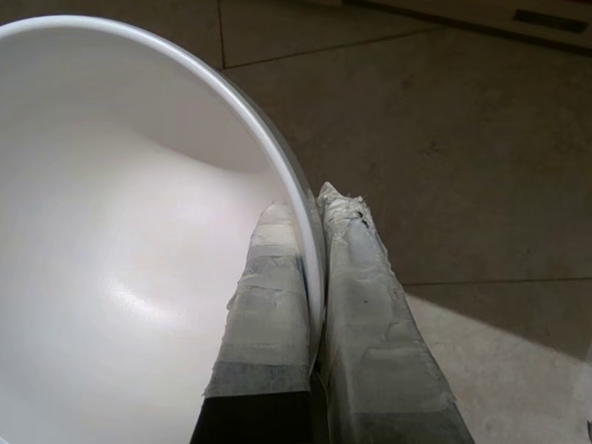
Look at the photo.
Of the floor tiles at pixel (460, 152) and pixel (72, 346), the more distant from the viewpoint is the floor tiles at pixel (460, 152).
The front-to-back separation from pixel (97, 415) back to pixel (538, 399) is 47 cm.
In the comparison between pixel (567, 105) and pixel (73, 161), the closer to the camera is pixel (73, 161).
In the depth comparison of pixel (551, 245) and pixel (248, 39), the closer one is pixel (551, 245).
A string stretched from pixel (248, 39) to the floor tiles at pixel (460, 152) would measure 35 cm.
